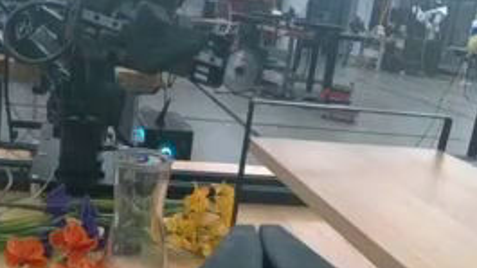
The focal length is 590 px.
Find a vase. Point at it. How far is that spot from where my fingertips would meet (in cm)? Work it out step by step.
Where the fingertips would meet: at (261, 261), depth ≈ 10.9 cm
Vase: at (143, 168), depth ≈ 49.7 cm
Ahead = object depth - fingertip depth = 49.7 - 10.9 = 38.8 cm
Right of the fingertips ≈ -6.2 cm
Down from the fingertips ≈ -1.3 cm
Straight-line distance = √(ahead² + right² + down²) = √(38.8² + (-6.2)² + (-1.3)²) = 39.3 cm
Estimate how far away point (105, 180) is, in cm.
74.9
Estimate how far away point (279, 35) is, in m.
4.62
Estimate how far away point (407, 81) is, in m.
4.58
